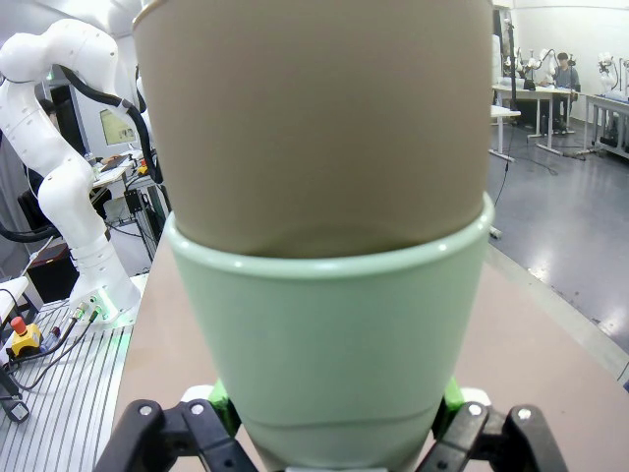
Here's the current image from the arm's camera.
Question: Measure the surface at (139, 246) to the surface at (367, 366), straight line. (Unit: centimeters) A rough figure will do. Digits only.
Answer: 267

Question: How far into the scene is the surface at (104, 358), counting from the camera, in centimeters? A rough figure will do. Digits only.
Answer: 67

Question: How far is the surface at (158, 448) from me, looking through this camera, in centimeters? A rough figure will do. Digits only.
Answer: 8

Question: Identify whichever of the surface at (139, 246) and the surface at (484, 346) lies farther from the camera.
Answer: surface at (139, 246)

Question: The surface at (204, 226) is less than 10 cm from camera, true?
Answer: yes

